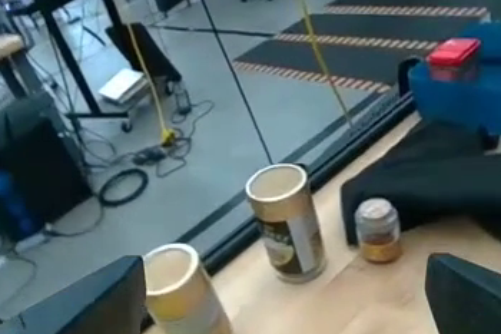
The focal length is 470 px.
For a two-finger grasp, how wide is the jar seen at (377, 212)? I need it in cm. Just the number. 4.0
What's the span of the jar seen at (377, 212) along its longest direction? I need it in cm. Just the number. 6.5
Which of these two is further from the camera: the jar seen at (377, 212), the tan spice cylinder seen at (189, 314)? jar
